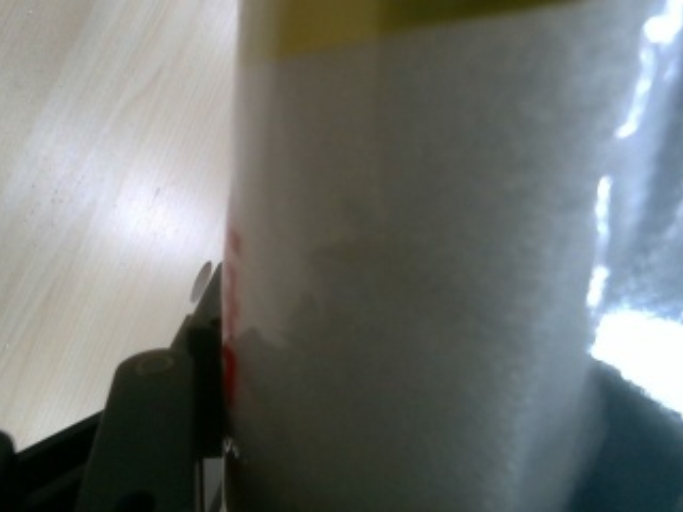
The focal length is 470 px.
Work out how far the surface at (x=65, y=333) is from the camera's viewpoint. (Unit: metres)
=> around 0.268 metres
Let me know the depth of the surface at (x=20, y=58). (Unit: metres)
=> around 0.166 metres
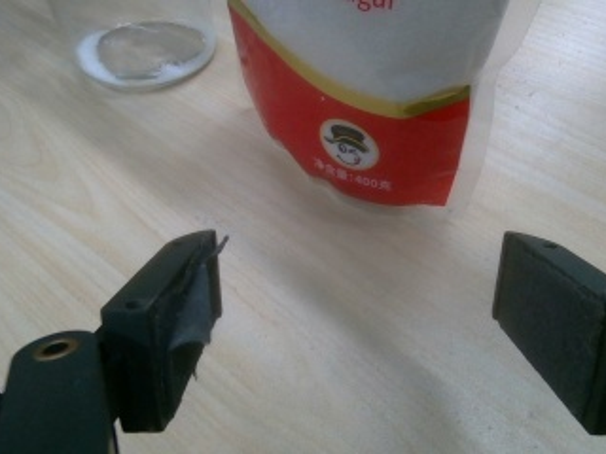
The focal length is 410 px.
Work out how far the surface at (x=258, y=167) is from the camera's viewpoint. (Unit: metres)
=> around 0.194 metres
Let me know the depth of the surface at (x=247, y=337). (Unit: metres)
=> around 0.146 metres
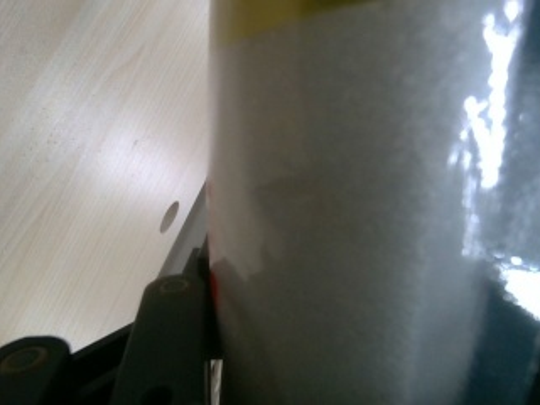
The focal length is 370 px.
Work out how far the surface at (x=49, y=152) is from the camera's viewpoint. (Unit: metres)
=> around 0.235 metres
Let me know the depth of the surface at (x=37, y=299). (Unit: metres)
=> around 0.294 metres
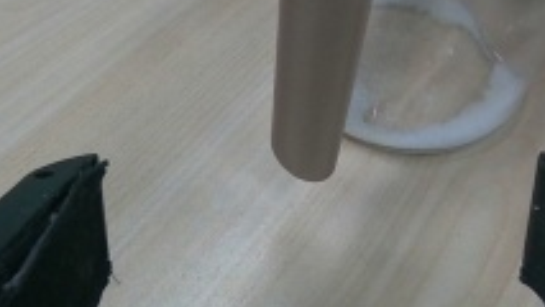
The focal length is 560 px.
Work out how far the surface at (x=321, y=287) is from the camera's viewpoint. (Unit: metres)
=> around 0.151 metres
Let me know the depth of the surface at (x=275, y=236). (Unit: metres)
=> around 0.159 metres
